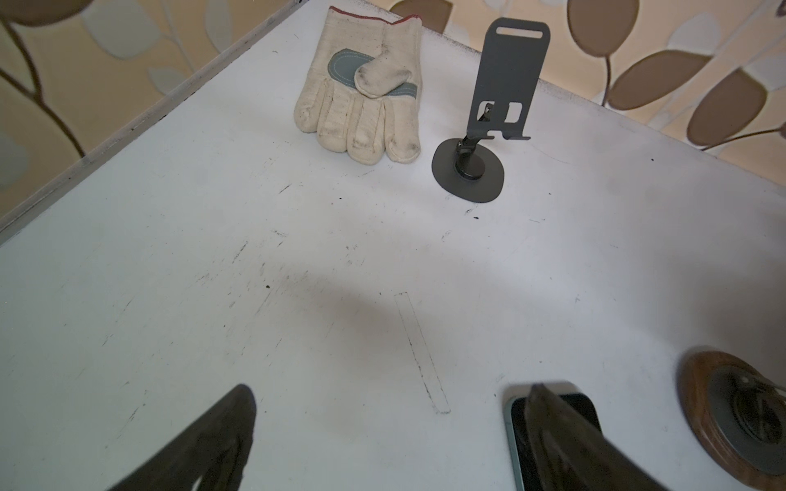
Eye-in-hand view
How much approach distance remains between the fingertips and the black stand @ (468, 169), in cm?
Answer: 23.7 centimeters
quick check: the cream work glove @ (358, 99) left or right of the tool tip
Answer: left
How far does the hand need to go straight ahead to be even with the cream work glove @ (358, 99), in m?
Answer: 0.278 meters
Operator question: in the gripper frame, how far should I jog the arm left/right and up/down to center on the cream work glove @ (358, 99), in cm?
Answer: 3.6 centimeters left and 8.5 centimeters up
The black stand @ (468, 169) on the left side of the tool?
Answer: no
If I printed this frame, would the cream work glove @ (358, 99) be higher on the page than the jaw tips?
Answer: yes
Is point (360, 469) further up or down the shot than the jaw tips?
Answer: down
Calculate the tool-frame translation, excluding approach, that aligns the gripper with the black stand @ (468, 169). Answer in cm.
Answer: 8.3 centimeters right and 2.1 centimeters up
